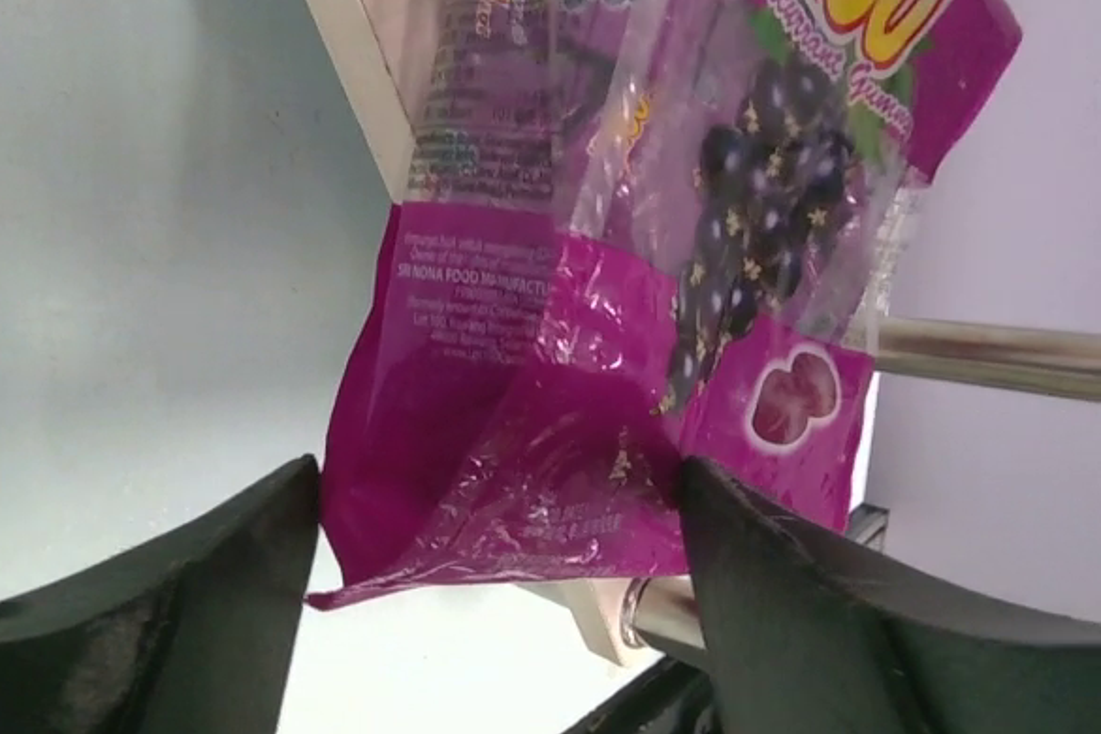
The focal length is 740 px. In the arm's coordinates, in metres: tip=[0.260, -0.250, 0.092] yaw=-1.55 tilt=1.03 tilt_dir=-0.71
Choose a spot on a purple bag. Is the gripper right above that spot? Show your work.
Purple bag: at (680, 121)
Going straight down, the gripper lands at: (496, 473)
Gap right in the image ~ 0.014 m
Gap up in the image ~ 0.067 m
Image right, in the arm's axes = (cos(yaw), sin(yaw)) = (cos(-1.55), sin(-1.55)) = (0.021, -1.000)
Image up, in the arm's axes = (-sin(yaw), cos(yaw)) = (1.000, 0.021)
Move = gap right * image right + gap up * image up = 0.014 * (0.021, -1.000) + 0.067 * (1.000, 0.021) = (0.067, -0.013) m
New position = tip + move = (0.260, -0.250) + (0.067, -0.013) = (0.327, -0.263) m
Length of the move = sqrt(0.067**2 + (-0.013)**2) = 0.068 m
Lined up (within 0.02 m)? 0.068 >= 0.02, so no
